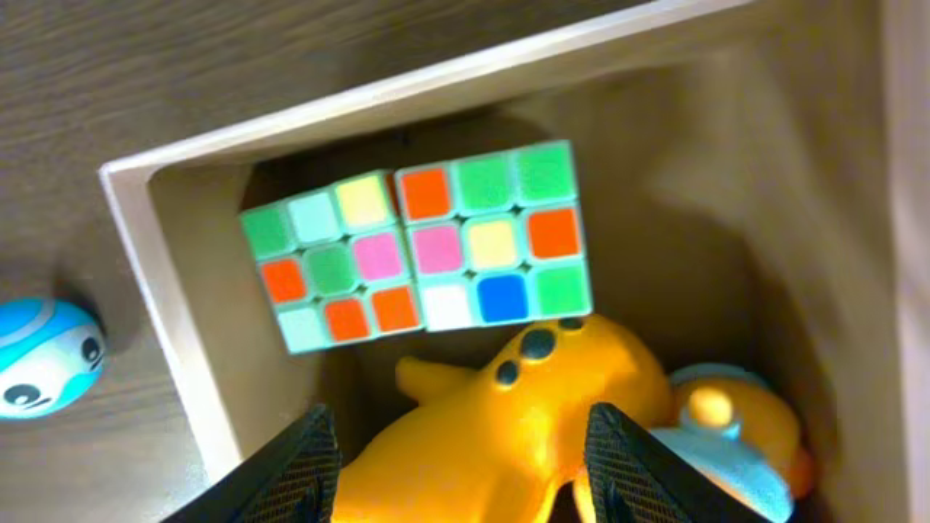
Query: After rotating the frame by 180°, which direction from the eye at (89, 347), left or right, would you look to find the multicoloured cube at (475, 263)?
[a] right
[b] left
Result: [b]
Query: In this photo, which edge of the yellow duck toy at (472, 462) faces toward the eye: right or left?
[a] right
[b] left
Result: [b]
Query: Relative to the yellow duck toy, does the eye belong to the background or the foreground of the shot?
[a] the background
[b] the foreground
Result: [a]
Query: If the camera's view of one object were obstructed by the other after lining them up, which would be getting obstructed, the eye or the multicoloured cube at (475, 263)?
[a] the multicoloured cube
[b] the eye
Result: [b]
